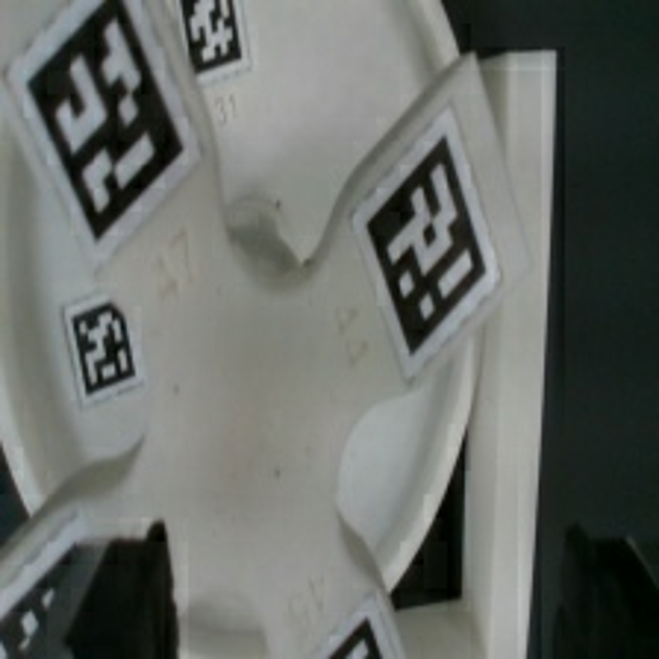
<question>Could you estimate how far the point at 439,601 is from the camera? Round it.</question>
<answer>24 cm</answer>
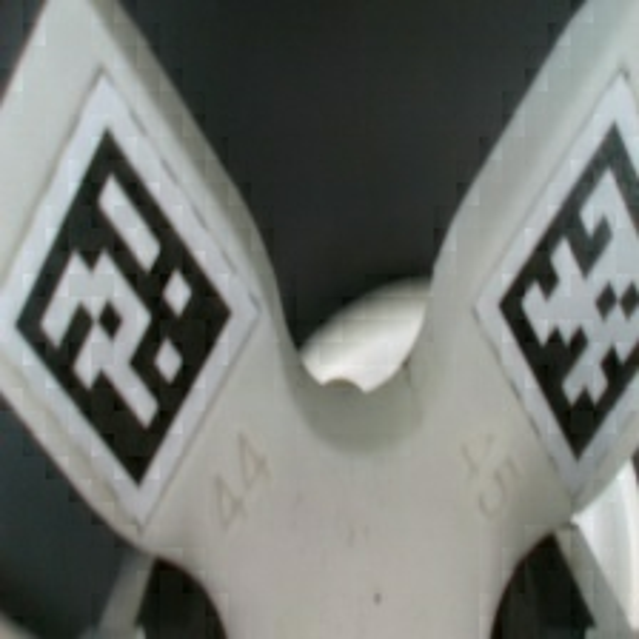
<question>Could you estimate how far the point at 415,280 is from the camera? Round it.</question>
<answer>19 cm</answer>
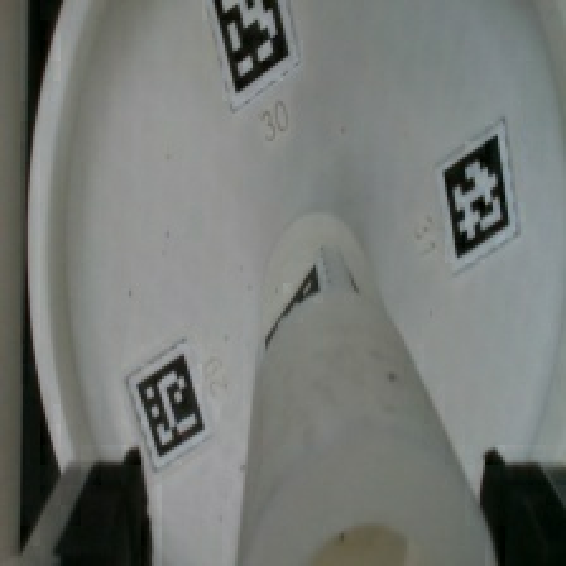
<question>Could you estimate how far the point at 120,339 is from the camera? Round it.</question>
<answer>16 cm</answer>
